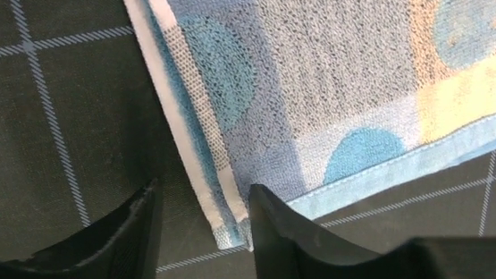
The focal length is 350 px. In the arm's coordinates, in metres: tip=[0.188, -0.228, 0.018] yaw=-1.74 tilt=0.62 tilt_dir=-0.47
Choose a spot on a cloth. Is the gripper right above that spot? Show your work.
Cloth: at (323, 65)
Spot straight below the gripper: (203, 189)
Error right in the image ~ 0.052 m
Error up in the image ~ 0.052 m
Image right, in the arm's axes = (cos(yaw), sin(yaw)) = (cos(-1.74), sin(-1.74)) = (-0.168, -0.986)
Image up, in the arm's axes = (-sin(yaw), cos(yaw)) = (0.986, -0.168)
Move = error right * image right + error up * image up = 0.052 * (-0.168, -0.986) + 0.052 * (0.986, -0.168) = (0.043, -0.060) m
Target = tip + move = (0.188, -0.228) + (0.043, -0.060) = (0.231, -0.288) m
Distance to move = sqrt(0.043**2 + (-0.060)**2) = 0.074 m
Lined up (within 0.02 m)? 0.074 >= 0.02, so no
